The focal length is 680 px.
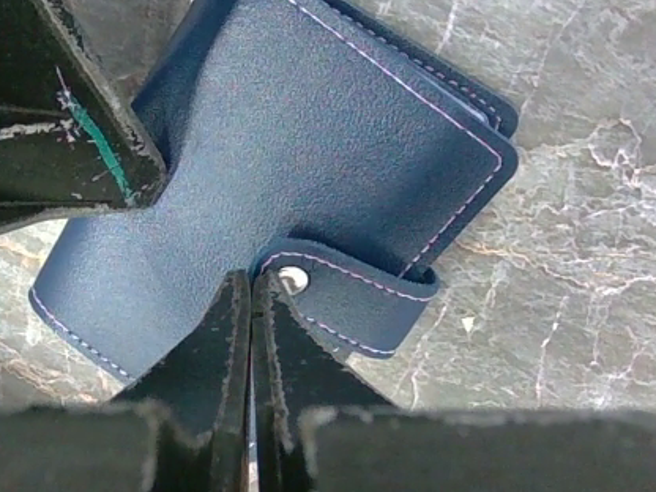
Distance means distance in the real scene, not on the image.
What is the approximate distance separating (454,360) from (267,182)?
0.222 ft

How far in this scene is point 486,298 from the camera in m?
0.172

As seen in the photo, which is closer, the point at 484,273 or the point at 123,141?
the point at 123,141

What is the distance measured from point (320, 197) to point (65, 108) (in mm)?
59

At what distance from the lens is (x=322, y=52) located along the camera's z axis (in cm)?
14.2

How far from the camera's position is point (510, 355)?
0.176m

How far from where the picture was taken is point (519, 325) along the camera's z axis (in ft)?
0.569

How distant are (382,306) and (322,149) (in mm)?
38

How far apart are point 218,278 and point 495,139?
70mm

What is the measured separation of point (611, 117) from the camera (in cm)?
15.5

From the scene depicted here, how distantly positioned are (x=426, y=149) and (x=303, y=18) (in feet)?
0.124

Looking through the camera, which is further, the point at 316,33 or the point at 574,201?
the point at 574,201

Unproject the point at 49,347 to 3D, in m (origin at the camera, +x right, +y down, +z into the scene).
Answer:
(-0.080, 0.029, 0.190)

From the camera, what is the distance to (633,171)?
15.8 cm

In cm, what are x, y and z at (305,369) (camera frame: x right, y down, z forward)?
(-0.3, 1.6, 9.2)

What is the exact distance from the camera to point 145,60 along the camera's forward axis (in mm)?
160

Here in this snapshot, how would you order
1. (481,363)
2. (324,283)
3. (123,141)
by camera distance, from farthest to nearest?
(481,363), (324,283), (123,141)

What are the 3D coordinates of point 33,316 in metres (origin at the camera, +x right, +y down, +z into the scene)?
(-0.083, 0.020, 0.187)

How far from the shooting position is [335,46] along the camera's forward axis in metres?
0.142

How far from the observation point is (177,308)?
0.546 feet

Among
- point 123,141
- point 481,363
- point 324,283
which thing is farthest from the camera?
point 481,363

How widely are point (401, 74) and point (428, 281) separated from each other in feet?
0.154

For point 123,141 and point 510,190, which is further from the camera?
point 510,190
